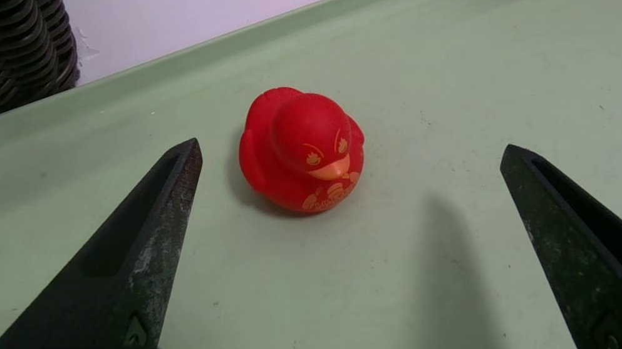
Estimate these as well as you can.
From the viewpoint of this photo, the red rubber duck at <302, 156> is 4.9 inches away.
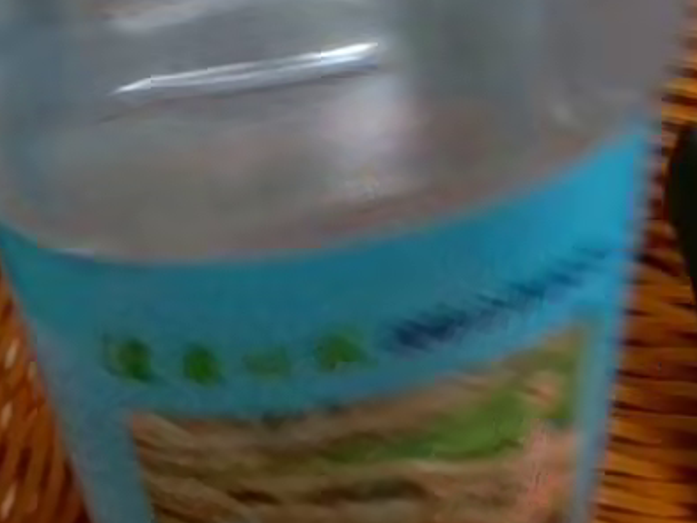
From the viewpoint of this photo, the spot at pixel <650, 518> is 7.6 inches away.
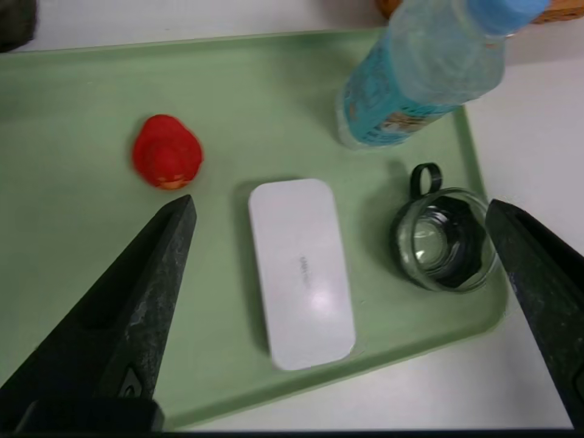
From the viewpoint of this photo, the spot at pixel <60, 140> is 10.8 inches away.
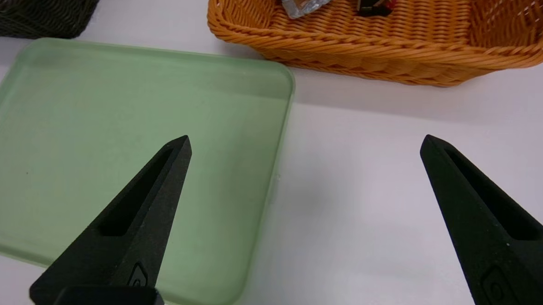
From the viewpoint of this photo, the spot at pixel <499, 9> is 11.3 inches away.
